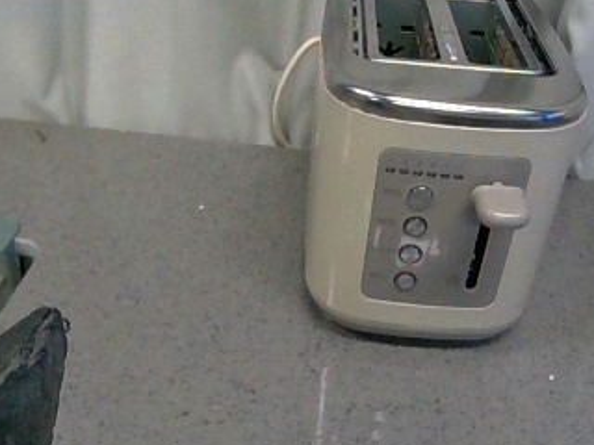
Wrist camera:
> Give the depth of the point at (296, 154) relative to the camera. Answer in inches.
27.0 inches
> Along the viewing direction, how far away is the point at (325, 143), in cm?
43.1 centimeters
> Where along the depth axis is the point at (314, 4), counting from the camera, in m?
0.615 meters
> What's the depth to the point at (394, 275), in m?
0.452 meters
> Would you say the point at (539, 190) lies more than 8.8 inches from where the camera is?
yep
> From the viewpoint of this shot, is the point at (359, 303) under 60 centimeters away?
yep
